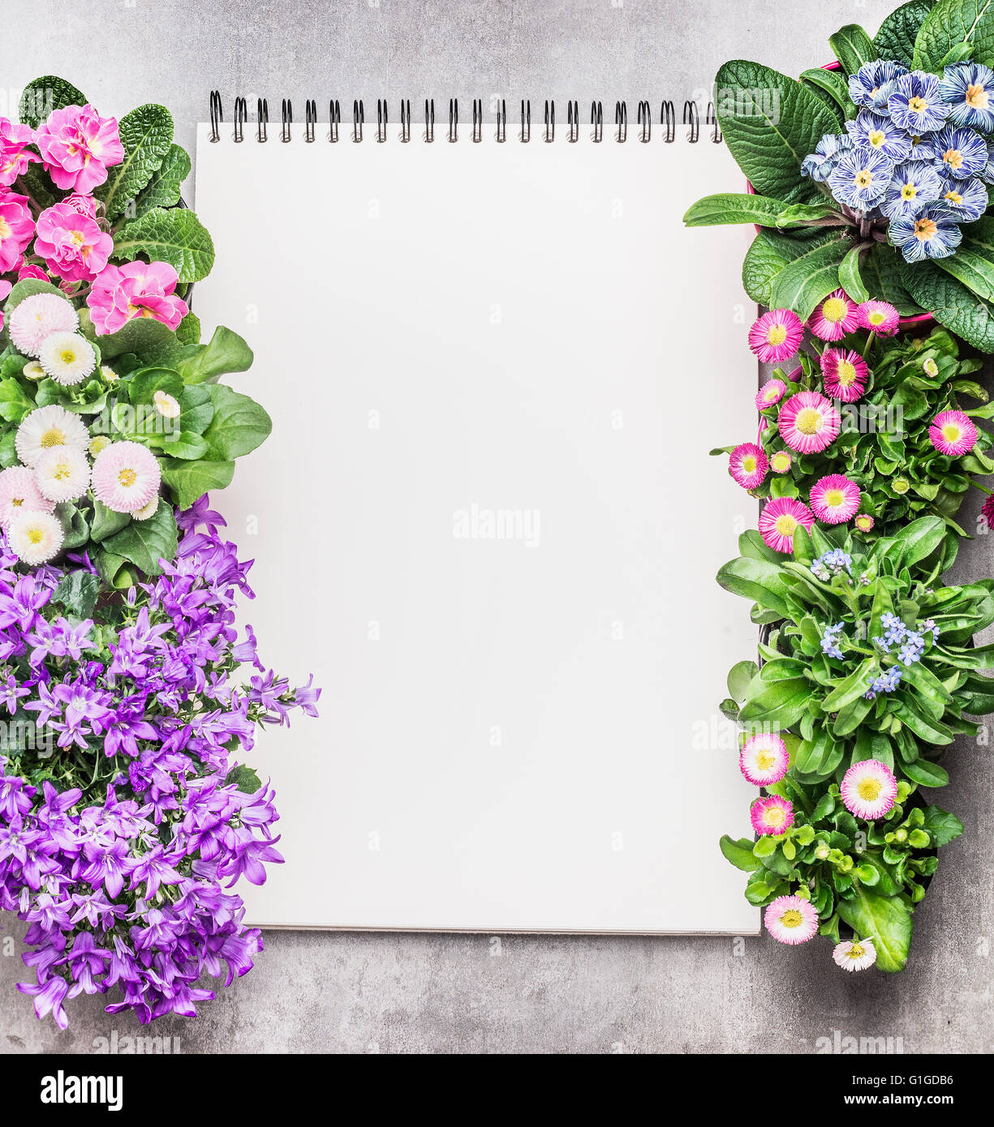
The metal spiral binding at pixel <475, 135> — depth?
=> 46.6 cm.
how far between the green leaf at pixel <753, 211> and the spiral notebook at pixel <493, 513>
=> 14.2 cm.
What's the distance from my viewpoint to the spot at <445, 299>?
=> 46.7 cm.
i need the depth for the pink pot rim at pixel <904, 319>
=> 43.3 cm.
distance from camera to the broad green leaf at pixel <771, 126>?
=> 42.9 cm.
